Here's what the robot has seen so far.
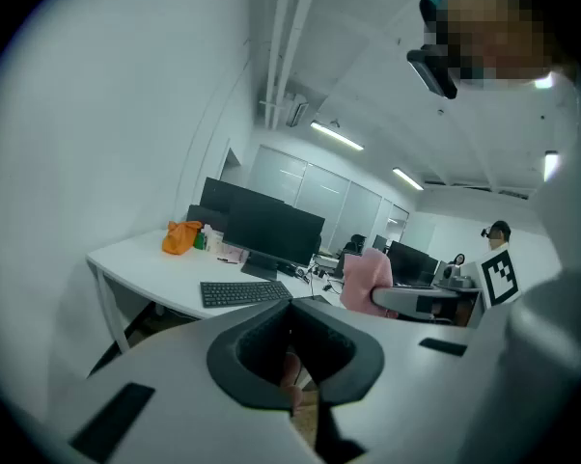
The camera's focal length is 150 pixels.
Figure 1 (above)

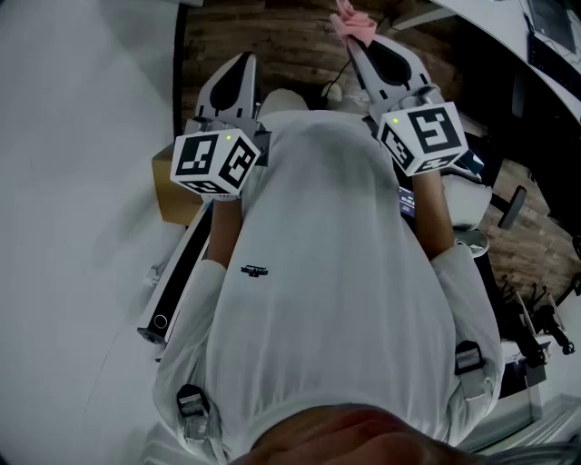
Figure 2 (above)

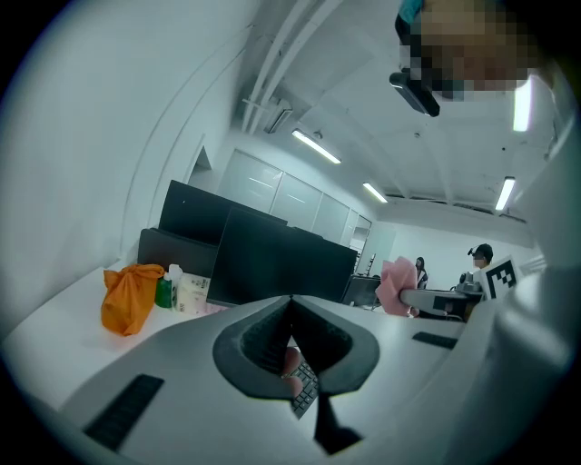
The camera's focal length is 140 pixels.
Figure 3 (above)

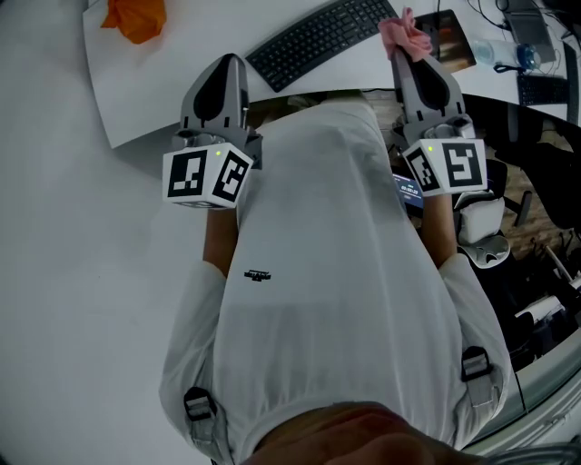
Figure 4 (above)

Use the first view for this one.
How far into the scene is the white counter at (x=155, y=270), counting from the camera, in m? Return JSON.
{"estimate_m": 0.47}
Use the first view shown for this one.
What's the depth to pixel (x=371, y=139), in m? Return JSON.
{"estimate_m": 3.07}
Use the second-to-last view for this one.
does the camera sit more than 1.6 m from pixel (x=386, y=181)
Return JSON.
{"estimate": true}
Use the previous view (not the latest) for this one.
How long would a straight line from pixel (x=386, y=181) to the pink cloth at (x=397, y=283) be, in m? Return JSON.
{"estimate_m": 4.99}
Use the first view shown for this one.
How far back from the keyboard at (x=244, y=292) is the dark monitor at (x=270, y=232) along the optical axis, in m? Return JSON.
{"estimate_m": 0.24}
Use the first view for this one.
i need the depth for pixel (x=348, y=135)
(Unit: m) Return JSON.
{"estimate_m": 3.25}
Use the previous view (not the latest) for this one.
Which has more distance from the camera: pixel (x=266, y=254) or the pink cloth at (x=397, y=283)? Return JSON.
{"estimate": "pixel (x=266, y=254)"}
